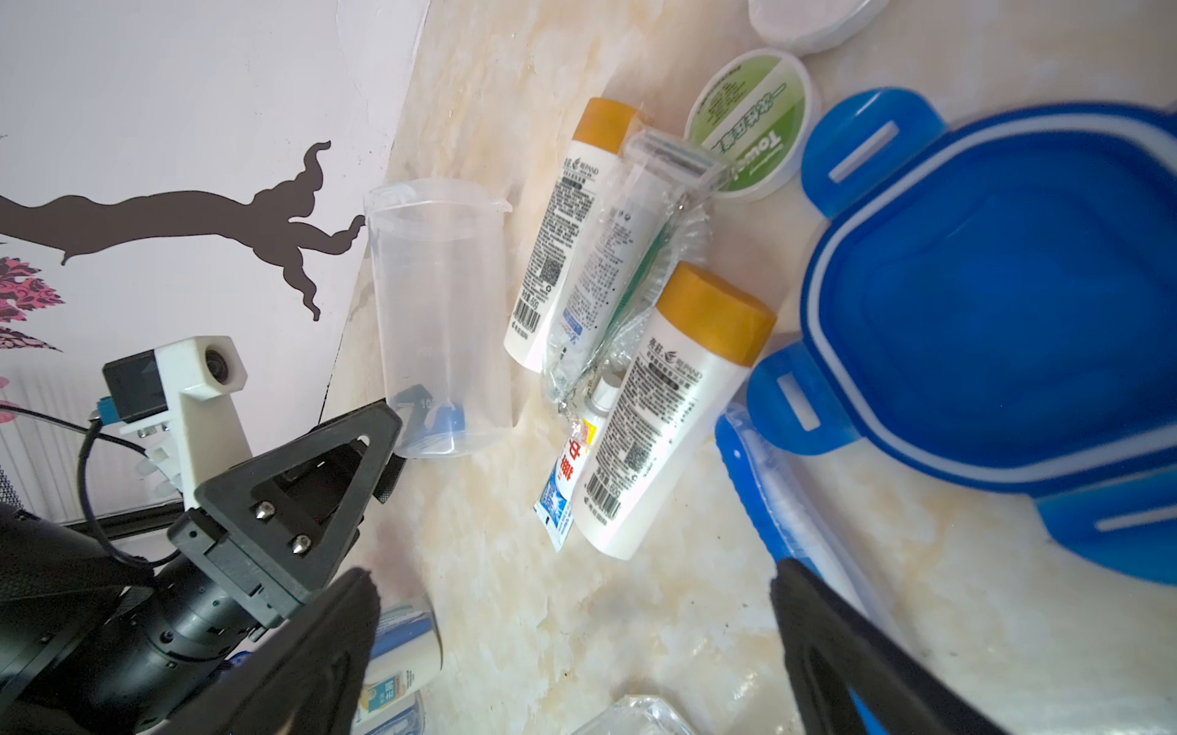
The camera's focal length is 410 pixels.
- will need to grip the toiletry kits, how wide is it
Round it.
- About 0.04 meters across.
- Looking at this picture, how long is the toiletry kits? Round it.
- It's about 0.12 meters long.
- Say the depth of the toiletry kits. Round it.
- 0.16 meters, roughly.
